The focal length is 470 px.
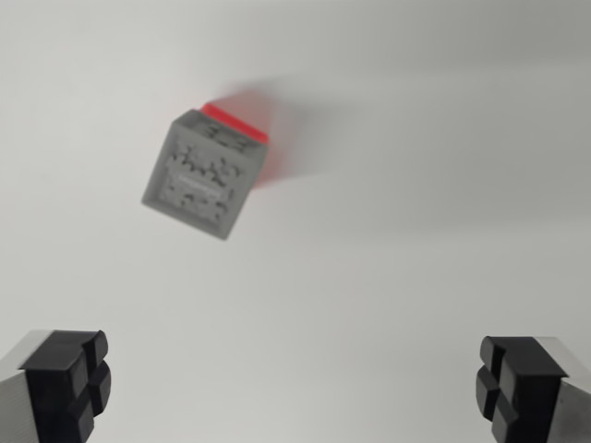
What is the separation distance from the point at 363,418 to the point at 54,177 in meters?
0.36

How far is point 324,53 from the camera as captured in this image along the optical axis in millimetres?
348

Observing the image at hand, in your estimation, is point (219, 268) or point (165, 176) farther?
point (219, 268)

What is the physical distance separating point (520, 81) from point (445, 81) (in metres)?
0.06

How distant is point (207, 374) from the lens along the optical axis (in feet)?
1.48

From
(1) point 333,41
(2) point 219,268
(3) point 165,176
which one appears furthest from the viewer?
(2) point 219,268

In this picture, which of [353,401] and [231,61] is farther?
[353,401]

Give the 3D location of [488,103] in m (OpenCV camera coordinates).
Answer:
(0.142, -0.091, 0.360)

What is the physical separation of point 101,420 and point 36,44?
0.35 m

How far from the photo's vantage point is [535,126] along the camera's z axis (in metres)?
0.37

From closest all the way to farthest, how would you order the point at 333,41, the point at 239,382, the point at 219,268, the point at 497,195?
the point at 333,41, the point at 497,195, the point at 219,268, the point at 239,382

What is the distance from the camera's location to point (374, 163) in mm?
377

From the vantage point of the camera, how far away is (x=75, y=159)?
377mm

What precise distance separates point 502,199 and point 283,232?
0.601 ft

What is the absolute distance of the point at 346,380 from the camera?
453 mm

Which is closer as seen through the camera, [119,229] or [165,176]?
[165,176]

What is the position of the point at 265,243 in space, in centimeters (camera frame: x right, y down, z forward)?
(-3.3, 1.8, 40.3)

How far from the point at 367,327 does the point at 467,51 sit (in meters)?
0.25

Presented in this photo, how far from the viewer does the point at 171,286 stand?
418mm

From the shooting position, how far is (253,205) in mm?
391

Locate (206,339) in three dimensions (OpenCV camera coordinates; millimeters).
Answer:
(-91, 109, 438)

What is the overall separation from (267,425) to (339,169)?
0.893ft

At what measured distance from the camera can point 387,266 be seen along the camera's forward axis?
16.14 inches
